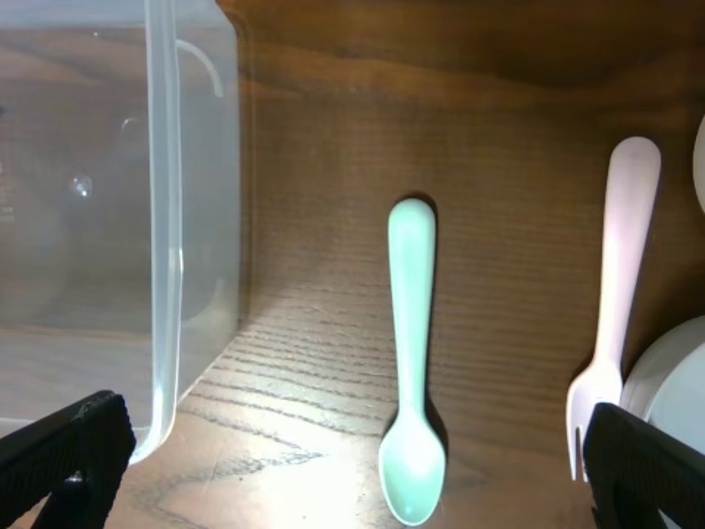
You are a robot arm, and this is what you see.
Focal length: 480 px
Prompt: In terms of distance to the camera, which is greater: the surface at x=40, y=479 or the surface at x=572, y=108?
a. the surface at x=40, y=479
b. the surface at x=572, y=108
Response: b.

Prompt: how far is it the surface at x=229, y=206 to the surface at x=701, y=88
a. 16 centimeters
b. 23 centimeters
c. 8 centimeters
d. 11 centimeters
Response: b.

Prompt: How much is the distance from the surface at x=572, y=108 to the surface at x=213, y=478?
a. 26 centimeters
b. 44 centimeters
Response: a.

Prompt: I need to know which is nearer the camera, the surface at x=213, y=478 or the surface at x=701, y=88.
a. the surface at x=701, y=88
b. the surface at x=213, y=478
Response: a.

